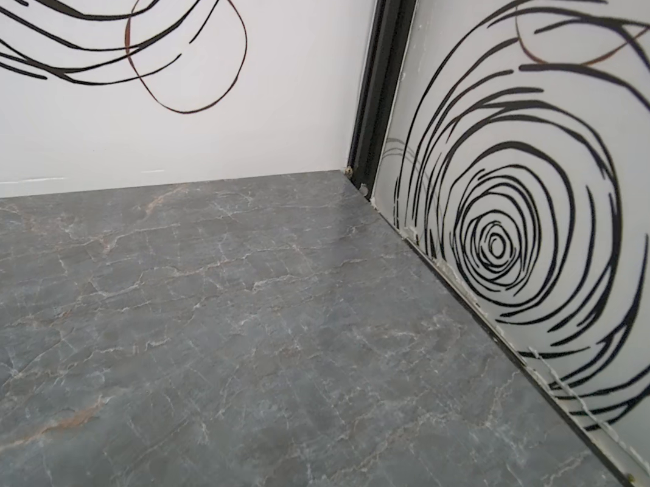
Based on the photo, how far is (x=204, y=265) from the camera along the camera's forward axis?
33.7 centimetres

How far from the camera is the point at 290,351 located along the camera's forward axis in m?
0.276

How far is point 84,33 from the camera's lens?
0.378m

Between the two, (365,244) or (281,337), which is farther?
(365,244)

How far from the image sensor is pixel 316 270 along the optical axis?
35.2 cm

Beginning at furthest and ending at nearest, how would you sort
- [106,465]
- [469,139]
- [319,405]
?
[469,139]
[319,405]
[106,465]

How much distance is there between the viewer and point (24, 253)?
314 millimetres

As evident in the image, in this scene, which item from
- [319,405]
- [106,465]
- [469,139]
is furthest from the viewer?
[469,139]

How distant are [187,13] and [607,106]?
0.359 meters

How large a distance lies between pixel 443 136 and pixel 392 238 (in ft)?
0.372

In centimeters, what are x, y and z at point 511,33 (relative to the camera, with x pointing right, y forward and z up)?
(14.3, 36.4, 15.2)

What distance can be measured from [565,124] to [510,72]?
0.221 feet

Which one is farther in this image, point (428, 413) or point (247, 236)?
point (247, 236)

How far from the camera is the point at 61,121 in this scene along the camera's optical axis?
395mm

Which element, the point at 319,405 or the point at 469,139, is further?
the point at 469,139

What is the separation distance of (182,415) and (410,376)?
0.489ft

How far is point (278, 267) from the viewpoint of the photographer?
13.72 inches

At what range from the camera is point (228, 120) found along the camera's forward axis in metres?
0.466

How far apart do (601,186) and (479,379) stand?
146 mm

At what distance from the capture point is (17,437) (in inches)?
7.65

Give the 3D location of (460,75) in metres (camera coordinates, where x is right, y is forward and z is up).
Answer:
(0.121, 0.417, 0.143)

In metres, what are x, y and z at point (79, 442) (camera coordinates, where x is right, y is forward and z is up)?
(-0.135, 0.199, -0.102)

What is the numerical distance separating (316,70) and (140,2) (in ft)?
0.638
